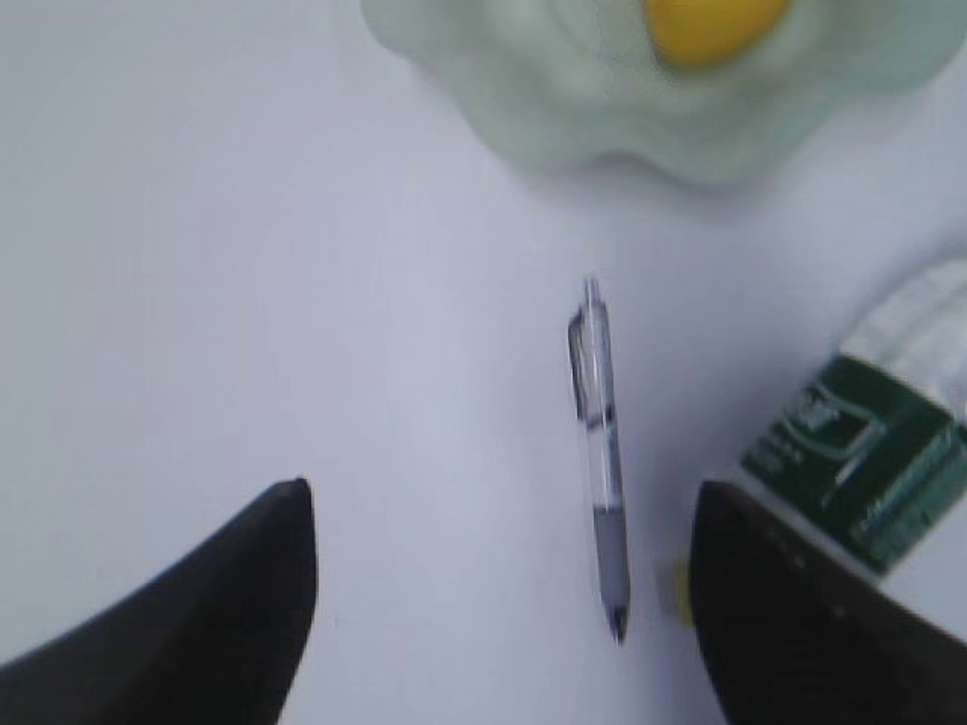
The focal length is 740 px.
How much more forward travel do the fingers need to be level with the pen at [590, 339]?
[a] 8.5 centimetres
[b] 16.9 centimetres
[b]
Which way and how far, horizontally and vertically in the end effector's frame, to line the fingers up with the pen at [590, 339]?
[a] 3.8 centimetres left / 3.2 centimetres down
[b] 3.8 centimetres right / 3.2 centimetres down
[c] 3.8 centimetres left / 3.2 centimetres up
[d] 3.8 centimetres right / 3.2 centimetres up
[b]
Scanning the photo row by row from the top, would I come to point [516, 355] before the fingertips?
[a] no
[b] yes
[b]
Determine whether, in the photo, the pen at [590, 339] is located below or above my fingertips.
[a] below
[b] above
[b]
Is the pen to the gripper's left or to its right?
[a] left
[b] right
[b]
